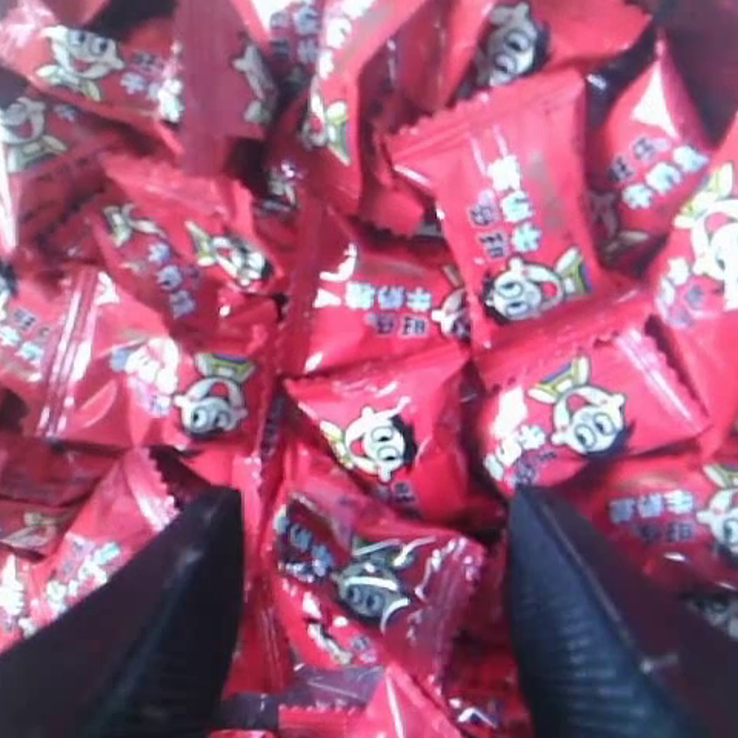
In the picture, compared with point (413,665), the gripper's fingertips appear higher.
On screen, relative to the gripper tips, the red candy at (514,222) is higher.
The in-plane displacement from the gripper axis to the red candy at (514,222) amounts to 0.8 inches right and 1.9 inches up.
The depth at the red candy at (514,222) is 4.4 inches.
